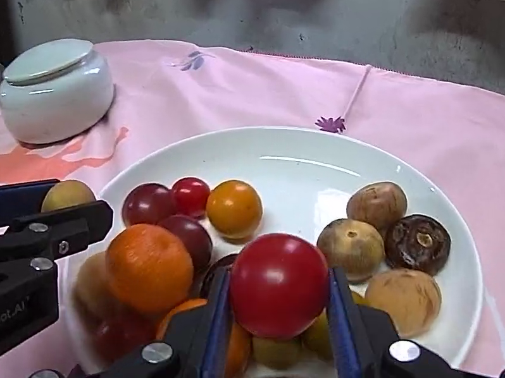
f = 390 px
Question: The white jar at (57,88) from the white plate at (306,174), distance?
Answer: 25.9 centimetres.

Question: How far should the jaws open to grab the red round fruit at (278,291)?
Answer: 2.9 centimetres.

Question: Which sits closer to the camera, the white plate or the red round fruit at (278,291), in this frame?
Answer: The red round fruit.

